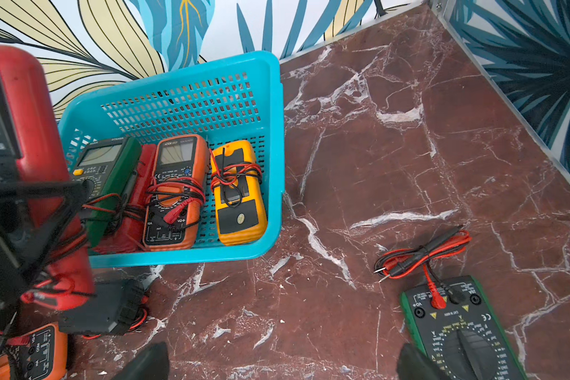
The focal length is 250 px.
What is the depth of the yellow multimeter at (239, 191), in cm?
36.4
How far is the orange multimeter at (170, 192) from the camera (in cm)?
38.6
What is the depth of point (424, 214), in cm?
31.6
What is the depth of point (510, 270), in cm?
27.6
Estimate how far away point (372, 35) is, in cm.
43.5
